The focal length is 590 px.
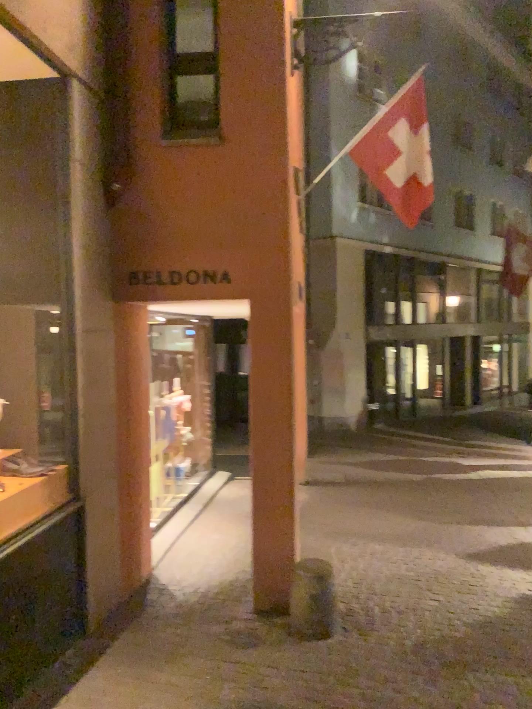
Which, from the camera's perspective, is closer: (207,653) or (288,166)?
(207,653)

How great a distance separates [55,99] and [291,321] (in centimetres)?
197

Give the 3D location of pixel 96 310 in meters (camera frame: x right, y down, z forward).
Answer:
(-1.04, -0.23, 3.68)

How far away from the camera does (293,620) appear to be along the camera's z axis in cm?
373

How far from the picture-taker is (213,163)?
3.95 meters

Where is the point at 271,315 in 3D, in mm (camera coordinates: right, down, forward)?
(45, -208, 3961)

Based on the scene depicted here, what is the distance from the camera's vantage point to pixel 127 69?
3.88 metres

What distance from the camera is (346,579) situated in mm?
4656

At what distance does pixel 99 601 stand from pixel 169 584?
0.82m

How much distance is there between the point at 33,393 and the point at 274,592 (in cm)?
208

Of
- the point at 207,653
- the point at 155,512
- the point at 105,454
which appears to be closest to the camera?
the point at 207,653

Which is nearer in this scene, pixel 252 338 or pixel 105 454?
pixel 105 454

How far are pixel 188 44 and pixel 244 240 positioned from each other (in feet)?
4.80

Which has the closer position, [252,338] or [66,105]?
[66,105]

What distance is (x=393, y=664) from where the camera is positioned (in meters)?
3.35

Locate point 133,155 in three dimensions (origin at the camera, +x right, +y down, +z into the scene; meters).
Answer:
(-0.88, -1.29, 3.96)

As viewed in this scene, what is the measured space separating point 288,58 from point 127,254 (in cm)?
167

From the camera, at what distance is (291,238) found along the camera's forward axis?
3902mm

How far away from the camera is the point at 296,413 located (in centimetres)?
398

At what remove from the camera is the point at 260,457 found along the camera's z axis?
4.15 m

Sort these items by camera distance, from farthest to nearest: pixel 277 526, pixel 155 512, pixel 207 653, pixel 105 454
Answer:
pixel 155 512
pixel 277 526
pixel 105 454
pixel 207 653

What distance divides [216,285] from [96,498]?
1.56 meters

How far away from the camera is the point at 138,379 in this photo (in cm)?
419
